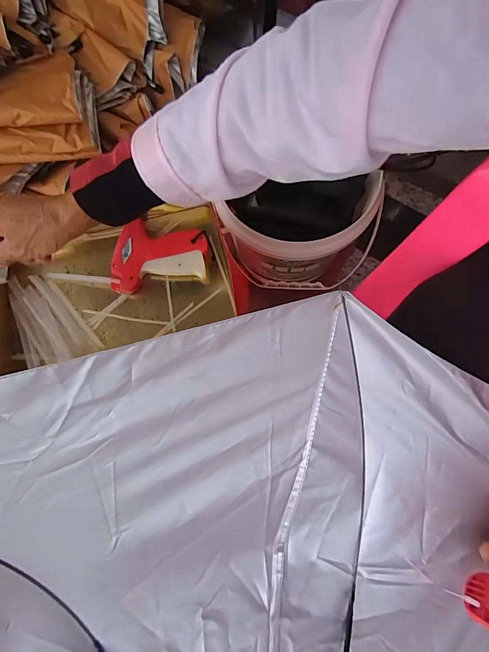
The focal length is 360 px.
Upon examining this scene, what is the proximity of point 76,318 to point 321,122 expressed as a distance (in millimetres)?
387

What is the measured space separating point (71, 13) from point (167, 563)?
0.912 m

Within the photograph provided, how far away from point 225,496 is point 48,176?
66.1 cm

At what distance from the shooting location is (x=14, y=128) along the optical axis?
1.955 feet

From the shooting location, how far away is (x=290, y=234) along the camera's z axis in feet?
1.916

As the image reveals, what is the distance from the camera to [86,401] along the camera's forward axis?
0.710ft

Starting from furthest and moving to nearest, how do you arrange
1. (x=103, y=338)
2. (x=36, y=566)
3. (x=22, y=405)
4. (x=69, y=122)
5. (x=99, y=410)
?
(x=69, y=122), (x=103, y=338), (x=36, y=566), (x=99, y=410), (x=22, y=405)

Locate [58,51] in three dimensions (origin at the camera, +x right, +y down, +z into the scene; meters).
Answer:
(-0.352, -0.518, 0.654)

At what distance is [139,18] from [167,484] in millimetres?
845

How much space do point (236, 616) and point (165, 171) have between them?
37.0 cm

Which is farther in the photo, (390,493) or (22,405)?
(390,493)

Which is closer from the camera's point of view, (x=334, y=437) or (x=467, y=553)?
(x=334, y=437)

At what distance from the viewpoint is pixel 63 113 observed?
60.3 cm

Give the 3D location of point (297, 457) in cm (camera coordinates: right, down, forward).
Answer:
(4.1, 10.2, 29.4)

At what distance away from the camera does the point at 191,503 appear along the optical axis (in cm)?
27.3

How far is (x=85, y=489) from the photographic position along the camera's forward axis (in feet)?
0.788

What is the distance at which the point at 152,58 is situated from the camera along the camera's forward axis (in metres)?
0.728

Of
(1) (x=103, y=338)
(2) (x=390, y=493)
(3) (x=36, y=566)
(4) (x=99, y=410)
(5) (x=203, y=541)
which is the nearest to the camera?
(4) (x=99, y=410)

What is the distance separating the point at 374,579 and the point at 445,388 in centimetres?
17.9

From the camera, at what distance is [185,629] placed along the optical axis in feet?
0.952

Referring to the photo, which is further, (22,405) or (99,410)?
(99,410)

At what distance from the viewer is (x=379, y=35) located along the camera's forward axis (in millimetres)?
178

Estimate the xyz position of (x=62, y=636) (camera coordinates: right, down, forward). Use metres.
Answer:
(-0.126, 0.211, 0.258)
